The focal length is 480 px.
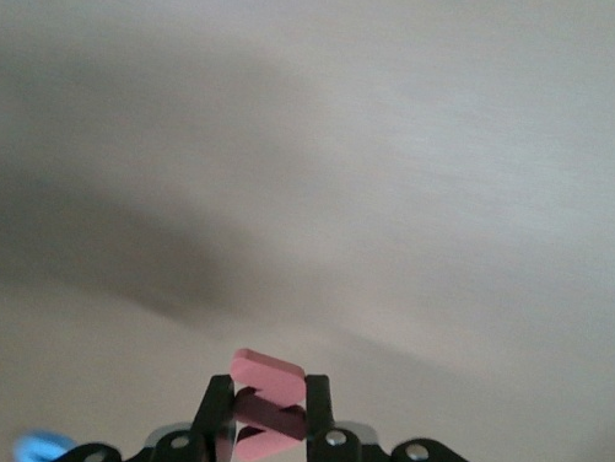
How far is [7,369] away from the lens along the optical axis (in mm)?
235

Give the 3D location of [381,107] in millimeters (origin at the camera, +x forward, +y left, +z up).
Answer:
(208, -32, 54)

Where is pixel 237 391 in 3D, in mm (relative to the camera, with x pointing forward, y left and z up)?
(153, 23, -52)

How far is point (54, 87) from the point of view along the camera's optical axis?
202 millimetres

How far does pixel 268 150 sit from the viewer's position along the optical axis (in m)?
0.211

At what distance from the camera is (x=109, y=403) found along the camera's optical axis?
241 millimetres

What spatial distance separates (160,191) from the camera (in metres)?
0.214

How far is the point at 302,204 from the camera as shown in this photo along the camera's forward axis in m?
0.218

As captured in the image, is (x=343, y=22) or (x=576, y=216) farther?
(x=576, y=216)

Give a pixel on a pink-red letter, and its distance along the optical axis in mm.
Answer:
(270, 406), 147 mm

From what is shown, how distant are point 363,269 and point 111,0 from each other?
6.32 inches

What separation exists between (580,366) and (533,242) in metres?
0.073

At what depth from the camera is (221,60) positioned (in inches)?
7.91

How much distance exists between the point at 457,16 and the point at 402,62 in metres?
0.029

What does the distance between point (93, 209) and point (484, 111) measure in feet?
0.594

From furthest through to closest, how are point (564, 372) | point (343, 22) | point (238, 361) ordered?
point (564, 372) > point (343, 22) > point (238, 361)

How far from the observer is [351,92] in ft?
0.675

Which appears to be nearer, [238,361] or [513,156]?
[238,361]
